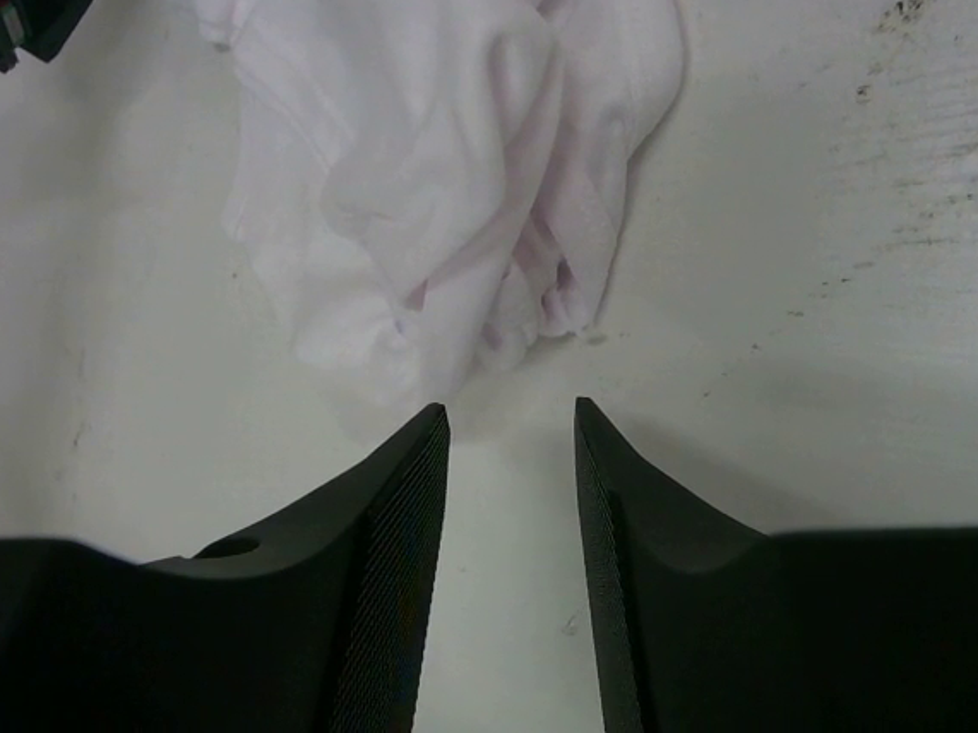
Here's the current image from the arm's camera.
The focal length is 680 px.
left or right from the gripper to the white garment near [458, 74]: Left
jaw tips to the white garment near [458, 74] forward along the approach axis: 2 in
